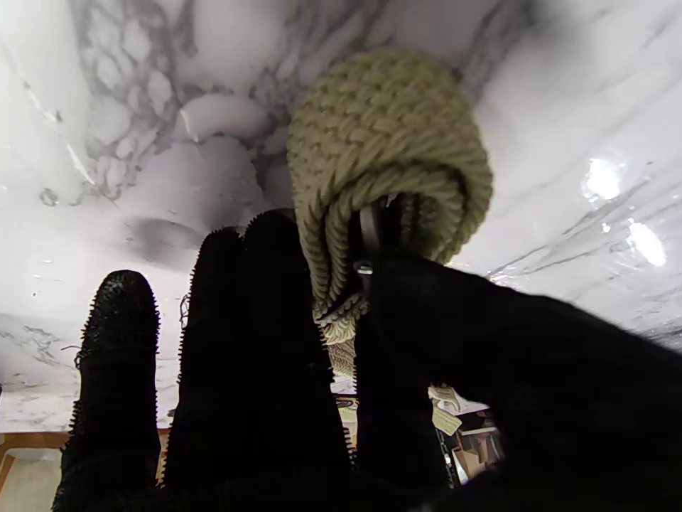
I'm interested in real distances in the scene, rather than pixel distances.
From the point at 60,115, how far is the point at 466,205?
0.330 ft

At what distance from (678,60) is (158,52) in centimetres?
13.2

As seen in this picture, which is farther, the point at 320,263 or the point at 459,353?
the point at 320,263

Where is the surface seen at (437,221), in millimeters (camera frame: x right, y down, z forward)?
(25, -9, 105)

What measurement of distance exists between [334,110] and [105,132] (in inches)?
2.24

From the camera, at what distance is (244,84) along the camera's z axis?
8.8 centimetres

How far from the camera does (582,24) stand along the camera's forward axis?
9.6cm

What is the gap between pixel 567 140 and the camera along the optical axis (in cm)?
13.2

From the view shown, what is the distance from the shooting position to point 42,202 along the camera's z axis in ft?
0.343

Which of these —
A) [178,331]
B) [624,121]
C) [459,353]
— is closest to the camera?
[459,353]

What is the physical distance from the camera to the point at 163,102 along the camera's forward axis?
0.286 ft

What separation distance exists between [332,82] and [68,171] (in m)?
0.074

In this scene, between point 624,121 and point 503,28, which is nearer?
point 503,28

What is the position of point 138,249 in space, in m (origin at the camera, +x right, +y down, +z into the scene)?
(-0.074, -0.002, 0.135)

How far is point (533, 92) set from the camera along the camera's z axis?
11.1cm

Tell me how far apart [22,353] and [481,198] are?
0.788ft

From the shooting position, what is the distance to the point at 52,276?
0.451 ft

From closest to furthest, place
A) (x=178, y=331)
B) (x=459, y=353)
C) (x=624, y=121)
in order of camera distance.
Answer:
(x=459, y=353) → (x=624, y=121) → (x=178, y=331)

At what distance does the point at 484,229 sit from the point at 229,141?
11.7 cm

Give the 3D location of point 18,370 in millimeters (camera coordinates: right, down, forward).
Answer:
(-197, 70, 213)

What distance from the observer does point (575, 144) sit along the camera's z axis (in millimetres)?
135

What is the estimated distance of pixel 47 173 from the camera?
0.096m
